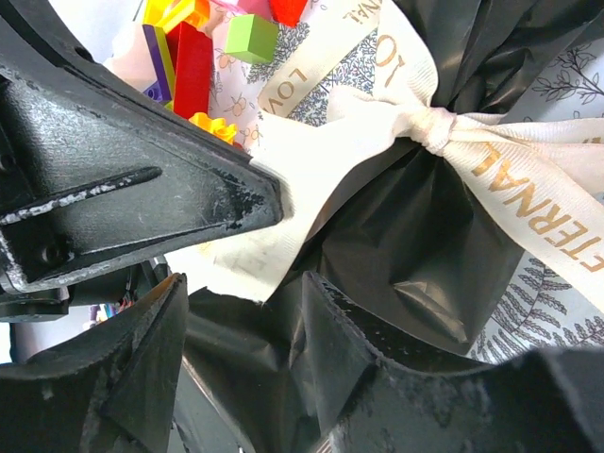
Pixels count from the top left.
If the image were rotated by two quarter turns, would the knot sit on the right or left? Left.
Someone directly in front of the camera, looking back at it, wants to face the knot. Should they turn right or left? Left.
